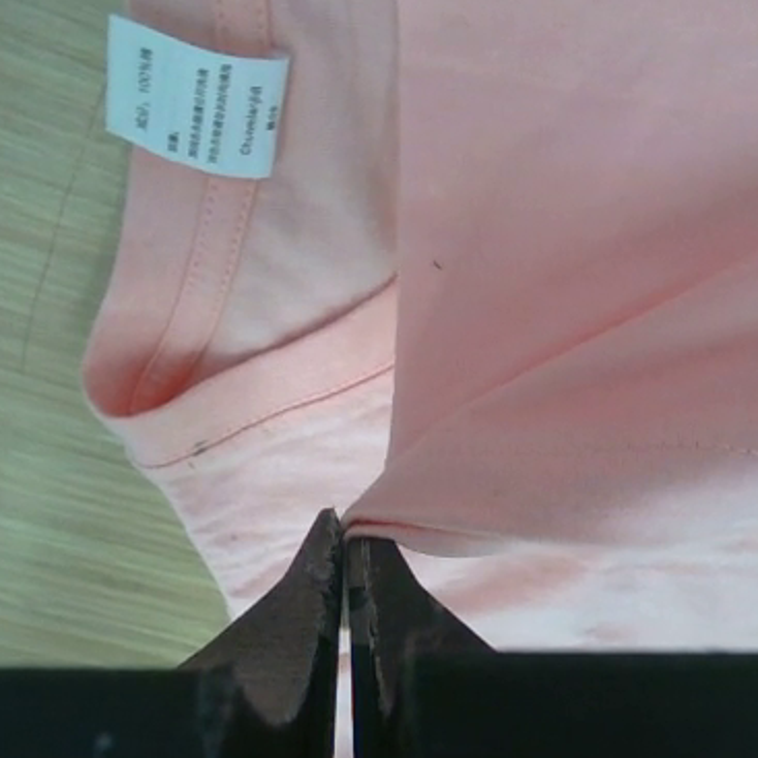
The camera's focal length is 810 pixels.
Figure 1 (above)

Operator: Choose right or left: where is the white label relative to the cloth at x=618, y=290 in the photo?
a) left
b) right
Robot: a)
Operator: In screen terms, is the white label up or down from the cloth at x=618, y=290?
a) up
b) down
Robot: a)
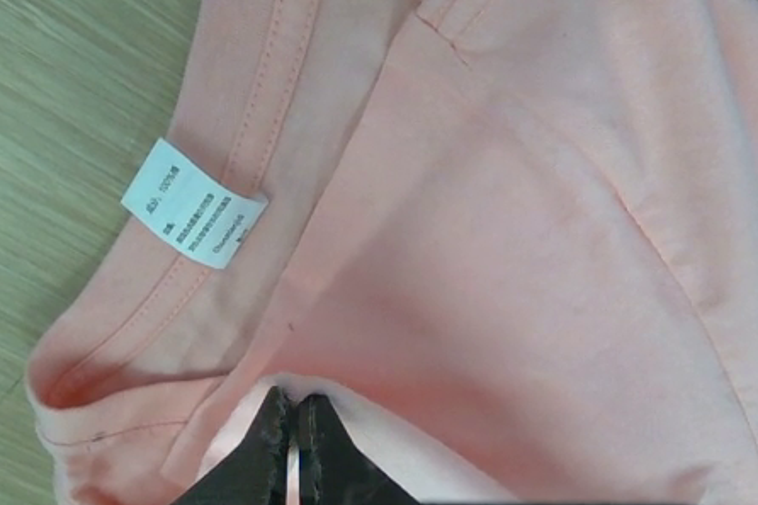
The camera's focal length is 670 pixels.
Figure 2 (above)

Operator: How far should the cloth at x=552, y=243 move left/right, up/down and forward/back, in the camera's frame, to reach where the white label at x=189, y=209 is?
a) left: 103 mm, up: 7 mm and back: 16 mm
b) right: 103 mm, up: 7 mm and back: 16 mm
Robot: a)
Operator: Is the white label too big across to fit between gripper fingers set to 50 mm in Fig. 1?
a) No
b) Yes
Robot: a)
